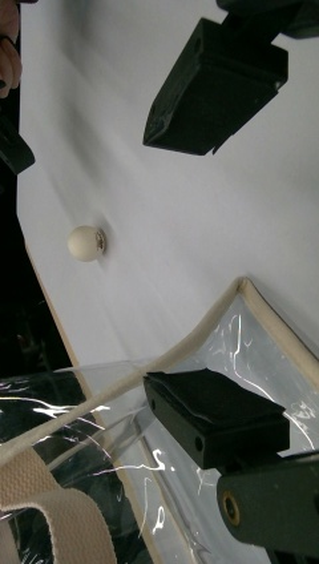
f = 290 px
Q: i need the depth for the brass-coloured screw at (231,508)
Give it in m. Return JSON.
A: {"estimate_m": 0.064}
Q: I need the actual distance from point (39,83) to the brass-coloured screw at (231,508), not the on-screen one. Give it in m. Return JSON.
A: {"estimate_m": 0.556}
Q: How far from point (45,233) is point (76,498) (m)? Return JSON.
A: {"estimate_m": 0.461}
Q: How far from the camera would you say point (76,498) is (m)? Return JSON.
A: {"estimate_m": 0.129}
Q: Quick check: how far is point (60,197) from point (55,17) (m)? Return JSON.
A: {"estimate_m": 0.218}
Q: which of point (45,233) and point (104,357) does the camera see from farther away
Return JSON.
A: {"estimate": "point (45,233)"}
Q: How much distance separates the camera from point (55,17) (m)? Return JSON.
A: {"estimate_m": 0.361}
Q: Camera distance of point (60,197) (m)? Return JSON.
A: {"estimate_m": 0.432}
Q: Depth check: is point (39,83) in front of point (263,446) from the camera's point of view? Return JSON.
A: {"estimate": false}
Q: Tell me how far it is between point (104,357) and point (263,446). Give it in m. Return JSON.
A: {"estimate_m": 0.336}
